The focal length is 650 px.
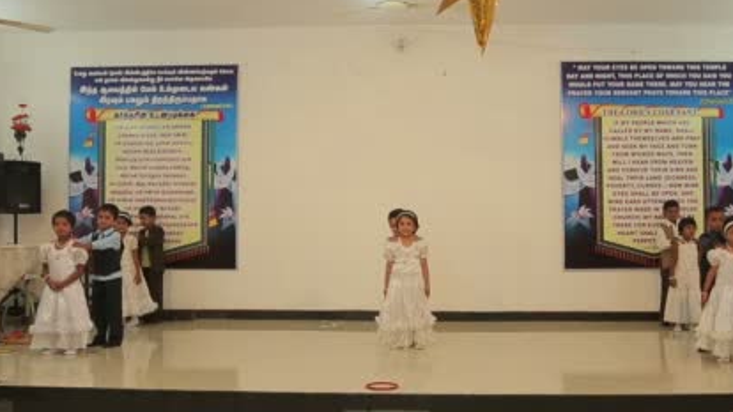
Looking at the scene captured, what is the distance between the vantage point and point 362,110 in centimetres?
803

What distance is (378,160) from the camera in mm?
7984

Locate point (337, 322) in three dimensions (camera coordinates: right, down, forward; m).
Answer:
(-0.34, 1.39, 7.70)

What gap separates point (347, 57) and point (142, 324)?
403 centimetres

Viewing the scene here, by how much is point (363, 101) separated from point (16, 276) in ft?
13.8

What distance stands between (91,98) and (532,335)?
6088 millimetres

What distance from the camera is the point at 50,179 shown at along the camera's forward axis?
847cm

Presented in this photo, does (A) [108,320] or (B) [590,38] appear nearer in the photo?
(A) [108,320]

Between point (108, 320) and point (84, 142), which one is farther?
point (84, 142)

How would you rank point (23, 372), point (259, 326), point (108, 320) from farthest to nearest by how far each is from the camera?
point (259, 326), point (108, 320), point (23, 372)

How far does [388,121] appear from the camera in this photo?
7976mm

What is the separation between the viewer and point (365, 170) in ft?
26.2

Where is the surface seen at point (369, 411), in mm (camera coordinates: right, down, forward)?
(19, 1261, 3922)

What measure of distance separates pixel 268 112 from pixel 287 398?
4.81 metres

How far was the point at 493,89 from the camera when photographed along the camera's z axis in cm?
786

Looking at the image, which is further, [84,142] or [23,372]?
[84,142]

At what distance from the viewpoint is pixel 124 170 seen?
8275mm

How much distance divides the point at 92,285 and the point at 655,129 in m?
6.43

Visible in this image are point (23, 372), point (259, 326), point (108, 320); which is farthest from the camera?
point (259, 326)

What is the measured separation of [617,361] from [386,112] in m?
4.22

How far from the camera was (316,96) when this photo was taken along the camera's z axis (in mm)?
8102

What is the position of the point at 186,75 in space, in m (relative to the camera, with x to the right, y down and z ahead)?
(-2.20, -1.61, 8.28)

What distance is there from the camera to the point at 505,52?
310 inches
